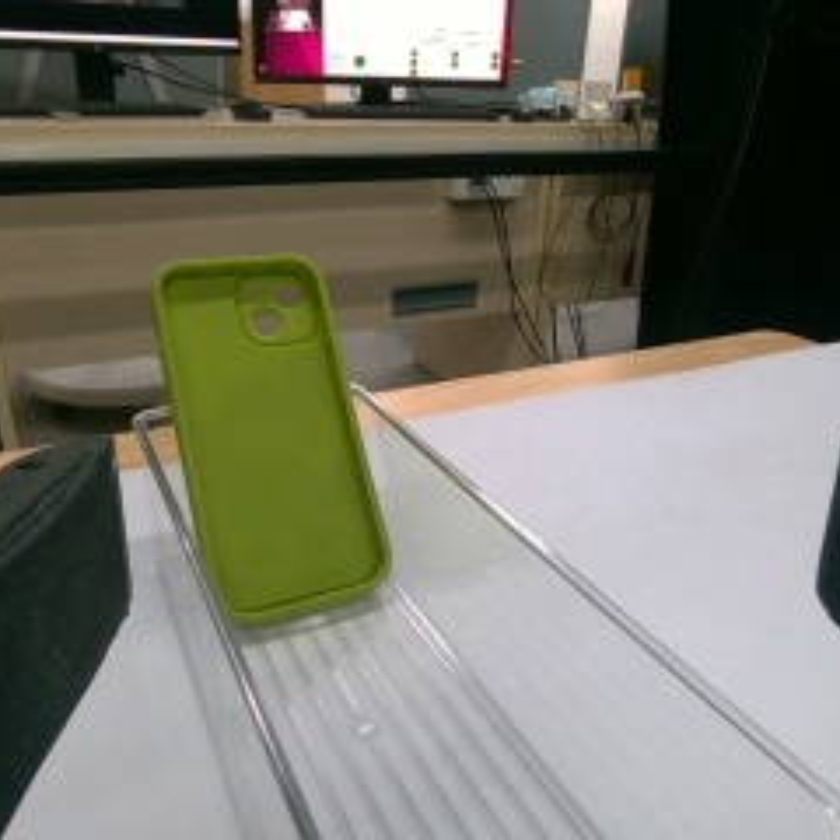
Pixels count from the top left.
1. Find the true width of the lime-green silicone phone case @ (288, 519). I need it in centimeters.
Around 7.5cm
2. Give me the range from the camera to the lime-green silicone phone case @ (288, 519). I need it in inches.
Around 12.4in
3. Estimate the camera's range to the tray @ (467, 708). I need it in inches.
Around 10.3in
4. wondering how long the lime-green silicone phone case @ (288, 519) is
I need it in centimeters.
Around 15.5cm
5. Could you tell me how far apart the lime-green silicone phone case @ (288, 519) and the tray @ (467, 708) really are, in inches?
Around 4.1in
